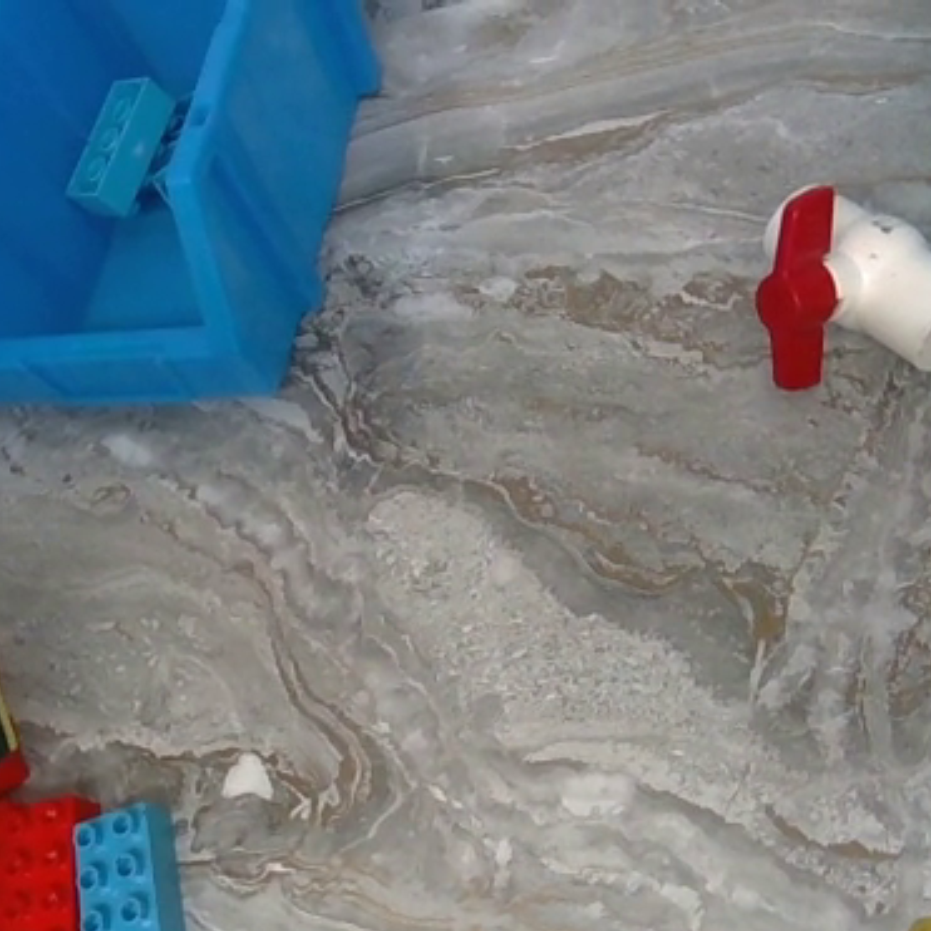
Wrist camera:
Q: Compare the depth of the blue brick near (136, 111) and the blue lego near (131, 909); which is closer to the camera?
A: the blue lego
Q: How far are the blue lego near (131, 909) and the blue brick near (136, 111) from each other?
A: about 37.4 centimeters
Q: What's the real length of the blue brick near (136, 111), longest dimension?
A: about 6.8 centimeters
